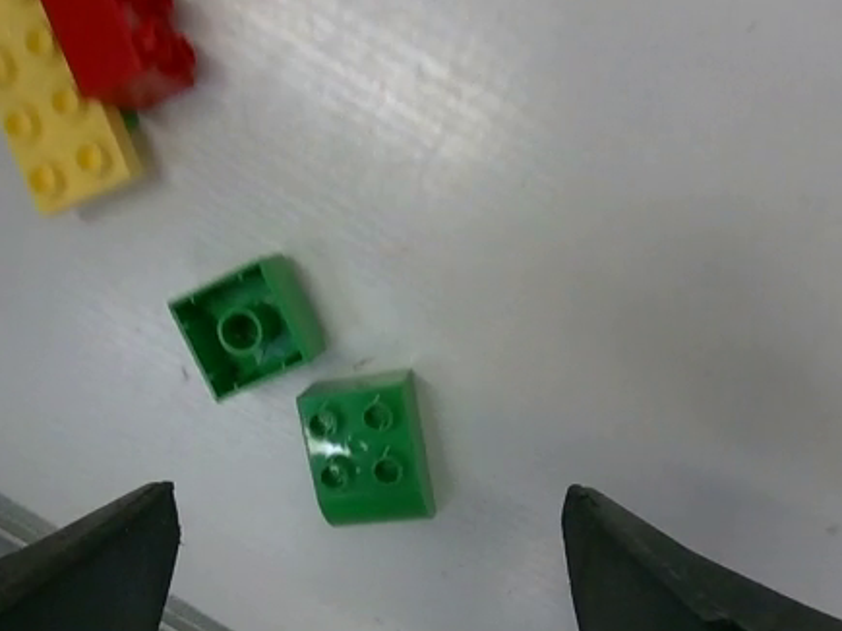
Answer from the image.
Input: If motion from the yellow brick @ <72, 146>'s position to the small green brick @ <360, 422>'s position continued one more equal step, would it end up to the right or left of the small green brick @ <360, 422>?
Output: right
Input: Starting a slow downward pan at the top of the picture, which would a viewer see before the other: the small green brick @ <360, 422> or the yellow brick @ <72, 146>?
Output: the yellow brick
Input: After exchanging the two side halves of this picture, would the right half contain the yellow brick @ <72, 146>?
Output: yes
